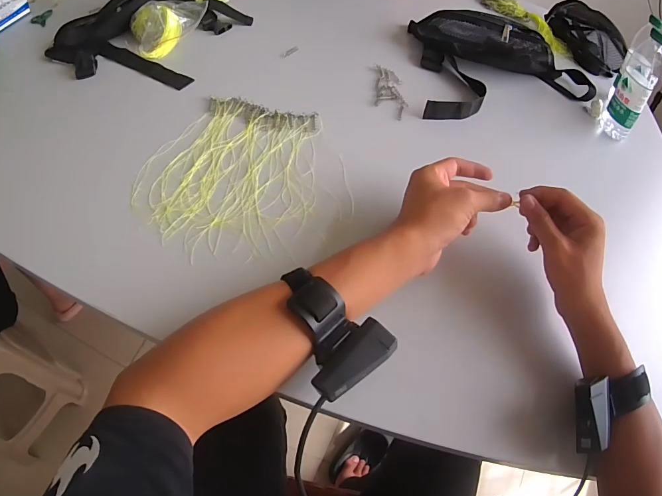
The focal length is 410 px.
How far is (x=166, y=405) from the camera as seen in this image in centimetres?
25.1

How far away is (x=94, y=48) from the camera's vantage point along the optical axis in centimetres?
56.8

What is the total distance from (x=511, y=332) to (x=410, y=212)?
16.5cm

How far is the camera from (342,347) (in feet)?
0.995

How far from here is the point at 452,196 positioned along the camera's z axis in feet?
1.188

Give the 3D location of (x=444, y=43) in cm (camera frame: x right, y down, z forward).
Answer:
(20.4, -33.9, 61.0)

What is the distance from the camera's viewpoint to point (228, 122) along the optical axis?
49.4 centimetres

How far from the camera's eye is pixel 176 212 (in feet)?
1.347

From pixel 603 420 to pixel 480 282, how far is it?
0.630 ft

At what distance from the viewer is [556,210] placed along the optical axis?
1.215 ft

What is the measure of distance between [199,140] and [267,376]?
0.317 metres

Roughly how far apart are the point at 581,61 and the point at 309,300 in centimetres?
82.9

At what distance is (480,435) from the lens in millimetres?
326

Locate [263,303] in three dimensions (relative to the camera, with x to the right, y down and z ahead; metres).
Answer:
(-0.050, 0.042, 0.302)

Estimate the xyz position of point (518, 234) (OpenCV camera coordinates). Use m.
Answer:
(0.219, -0.013, 0.437)

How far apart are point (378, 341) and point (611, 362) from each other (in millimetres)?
236

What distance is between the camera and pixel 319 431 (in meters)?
0.960
